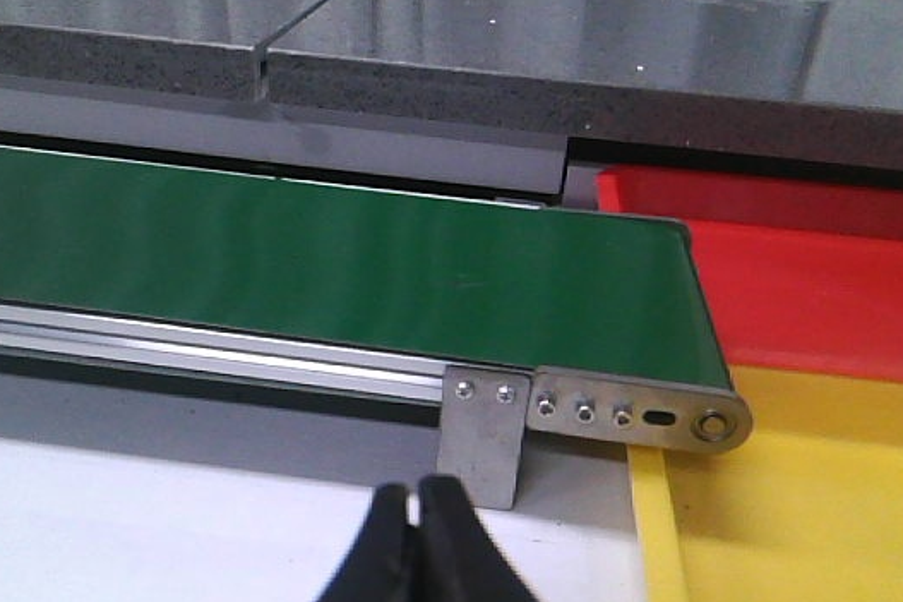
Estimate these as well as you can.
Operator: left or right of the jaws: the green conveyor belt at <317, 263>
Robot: left
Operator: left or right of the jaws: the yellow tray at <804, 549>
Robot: right
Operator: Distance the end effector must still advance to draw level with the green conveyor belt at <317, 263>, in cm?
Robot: 26 centimeters
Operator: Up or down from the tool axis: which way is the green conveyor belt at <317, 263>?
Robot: down
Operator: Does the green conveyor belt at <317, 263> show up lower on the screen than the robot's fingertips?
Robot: no
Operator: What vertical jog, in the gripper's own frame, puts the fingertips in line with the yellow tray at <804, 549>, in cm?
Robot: down by 13 centimeters
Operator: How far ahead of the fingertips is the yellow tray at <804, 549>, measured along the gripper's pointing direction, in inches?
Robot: 7 inches
